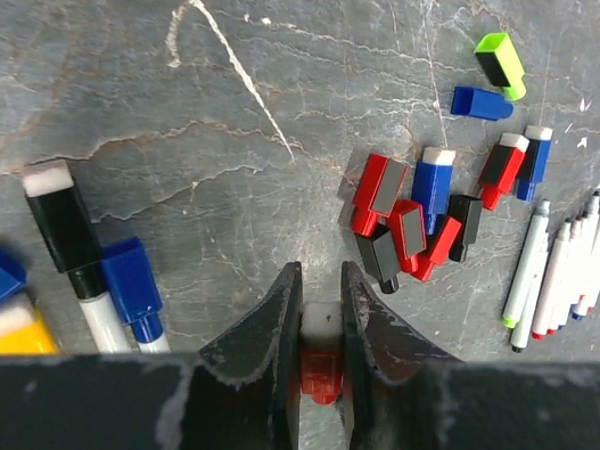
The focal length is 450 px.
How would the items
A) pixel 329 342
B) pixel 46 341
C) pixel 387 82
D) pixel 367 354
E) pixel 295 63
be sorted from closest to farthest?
pixel 367 354
pixel 329 342
pixel 46 341
pixel 295 63
pixel 387 82

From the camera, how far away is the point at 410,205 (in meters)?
0.195

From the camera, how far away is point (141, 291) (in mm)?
143

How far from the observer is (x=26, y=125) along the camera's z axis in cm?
12.5

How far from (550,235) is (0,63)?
29.4 centimetres

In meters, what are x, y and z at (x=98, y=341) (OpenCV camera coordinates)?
(-0.063, 0.037, 0.145)

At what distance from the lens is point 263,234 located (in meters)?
0.172

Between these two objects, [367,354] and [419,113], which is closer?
[367,354]

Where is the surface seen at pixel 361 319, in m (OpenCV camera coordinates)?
(0.013, 0.020, 0.094)

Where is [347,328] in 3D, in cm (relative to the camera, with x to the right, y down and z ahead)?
(1.0, 2.1, 9.2)

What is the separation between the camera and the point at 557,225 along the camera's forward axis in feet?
0.922

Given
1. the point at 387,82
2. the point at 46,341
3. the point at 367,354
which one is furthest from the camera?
the point at 387,82

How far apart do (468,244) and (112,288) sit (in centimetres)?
16.4

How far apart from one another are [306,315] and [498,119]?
0.149m

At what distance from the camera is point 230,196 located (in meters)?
0.161

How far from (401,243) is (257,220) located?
0.067 meters

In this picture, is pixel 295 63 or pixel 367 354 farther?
pixel 295 63

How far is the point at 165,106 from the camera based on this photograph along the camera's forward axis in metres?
0.142

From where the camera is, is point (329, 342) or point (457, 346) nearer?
point (329, 342)

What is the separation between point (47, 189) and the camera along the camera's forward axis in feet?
0.400

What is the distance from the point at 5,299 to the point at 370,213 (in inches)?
4.97

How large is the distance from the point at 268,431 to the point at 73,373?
3.0 centimetres

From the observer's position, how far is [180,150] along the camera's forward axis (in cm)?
14.8
